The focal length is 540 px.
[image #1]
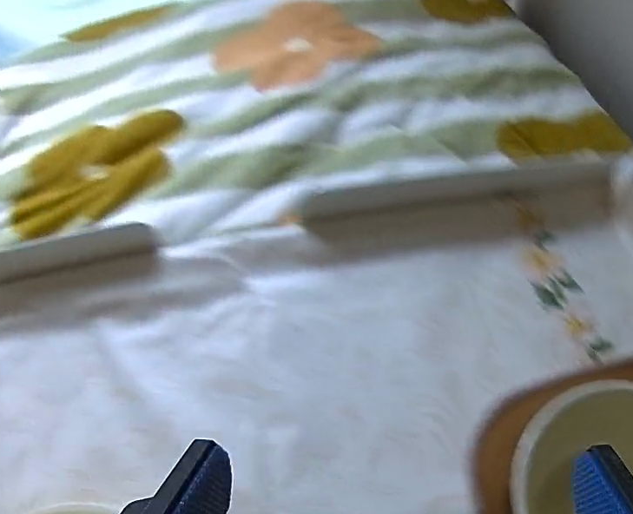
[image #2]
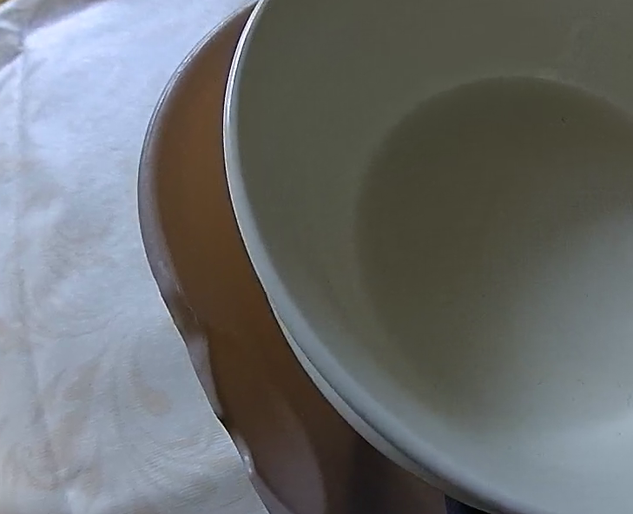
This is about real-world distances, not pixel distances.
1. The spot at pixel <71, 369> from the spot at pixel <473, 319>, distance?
0.137 metres
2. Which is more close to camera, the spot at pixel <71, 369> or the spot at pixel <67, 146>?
The spot at pixel <71, 369>
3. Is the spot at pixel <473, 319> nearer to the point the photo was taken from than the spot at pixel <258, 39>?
Nope
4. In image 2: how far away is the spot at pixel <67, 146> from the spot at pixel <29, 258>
0.050 metres
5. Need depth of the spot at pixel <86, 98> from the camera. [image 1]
0.844 metres
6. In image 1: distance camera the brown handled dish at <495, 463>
0.202 metres
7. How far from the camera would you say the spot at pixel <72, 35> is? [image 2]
0.231 metres
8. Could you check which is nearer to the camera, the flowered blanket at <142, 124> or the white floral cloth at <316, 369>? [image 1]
The white floral cloth
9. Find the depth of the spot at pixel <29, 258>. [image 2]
0.188 metres
